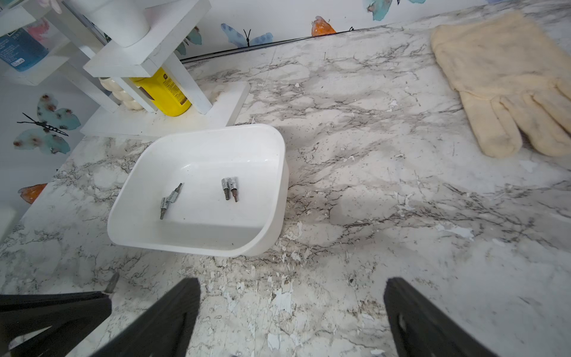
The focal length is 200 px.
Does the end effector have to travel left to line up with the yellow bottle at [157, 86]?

yep

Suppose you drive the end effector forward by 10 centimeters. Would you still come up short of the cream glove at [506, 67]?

yep

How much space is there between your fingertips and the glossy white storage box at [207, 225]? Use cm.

23.5 centimeters

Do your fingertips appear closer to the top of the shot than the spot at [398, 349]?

yep

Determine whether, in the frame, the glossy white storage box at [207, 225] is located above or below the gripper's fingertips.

above

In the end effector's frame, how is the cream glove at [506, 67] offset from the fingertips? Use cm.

right: 29.4 centimeters, then up: 9.1 centimeters, then forward: 24.2 centimeters

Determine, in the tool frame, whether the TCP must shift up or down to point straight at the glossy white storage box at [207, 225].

down

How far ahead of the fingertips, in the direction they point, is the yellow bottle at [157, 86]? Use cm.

32.6 centimeters

